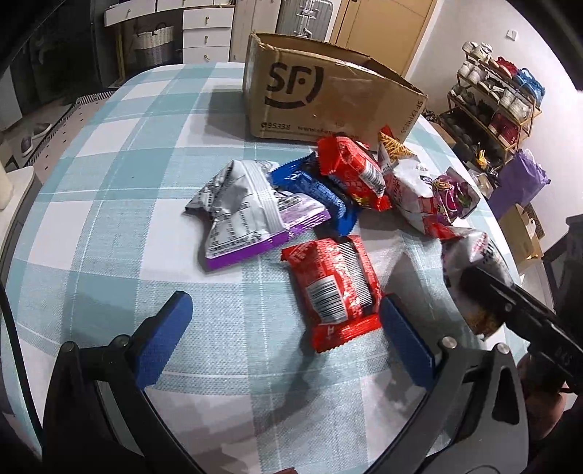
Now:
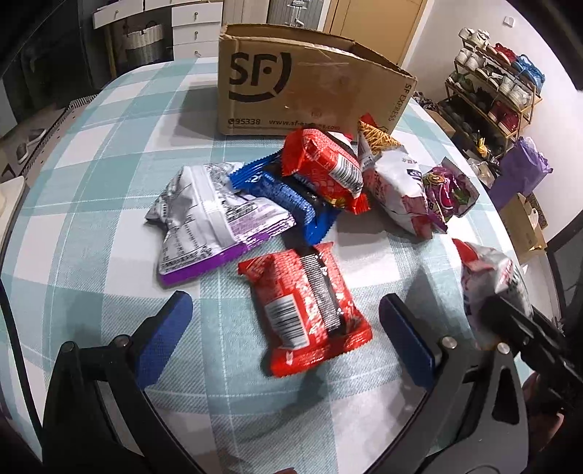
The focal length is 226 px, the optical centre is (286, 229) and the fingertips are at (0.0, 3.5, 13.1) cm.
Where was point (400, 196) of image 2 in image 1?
[417, 197]
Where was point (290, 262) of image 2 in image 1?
[330, 248]
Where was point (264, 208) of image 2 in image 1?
[307, 201]
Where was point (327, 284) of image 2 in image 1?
[360, 267]
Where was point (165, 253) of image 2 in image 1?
[214, 238]
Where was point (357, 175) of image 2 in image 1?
[380, 178]
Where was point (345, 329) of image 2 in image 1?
[376, 307]
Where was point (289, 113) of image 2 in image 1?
[316, 121]
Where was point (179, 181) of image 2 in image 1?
[230, 172]
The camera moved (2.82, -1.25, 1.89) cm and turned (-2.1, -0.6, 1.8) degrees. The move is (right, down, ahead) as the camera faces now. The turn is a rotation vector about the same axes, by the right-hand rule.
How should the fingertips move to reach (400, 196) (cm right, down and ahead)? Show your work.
Match in image 1: (417, 197)
Lens distortion: too large to triangulate
Estimated depth ≈ 13.8 cm
Right of the camera ≈ 7.8 cm
Down from the camera ≈ -2.2 cm
From the fingertips = (right, down, depth) - fingertips = (7.8, -2.2, 13.8) - (0.0, 3.5, 13.1) = (7.8, -5.7, 0.7) cm
Is that point where the fingertips would close? no
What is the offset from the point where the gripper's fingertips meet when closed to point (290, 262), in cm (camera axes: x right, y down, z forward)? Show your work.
Match in image 1: (330, 248)
Lens distortion: small
With the camera's turn undone = (330, 248) rotated by (2.1, 0.6, -1.8) degrees = (333, 238)
Parallax in x = 333 - 290 = 43 px
Pixels from centre = 333 - 286 = 47 px
Depth = (focal length · move right - pixels from centre · move ahead) / parallax = (226 · 2.82 - 47 · 1.89) / 43 = (637.32 - 88.83) / 43 = 548.49 / 43 = 12.8 cm
Right of the camera = (x - centre x) · depth / focal length = (290 - 286) · 12.8 / 226 = 0.2 cm
Down from the camera = (y - centre y) · depth / focal length = (262 - 229) · 12.8 / 226 = 1.9 cm
From the fingertips = (right, down, depth) - fingertips = (0.2, 1.9, 12.8) - (0.0, 3.5, 13.1) = (0.2, -1.6, -0.3) cm
Is that point where the fingertips would close? maybe
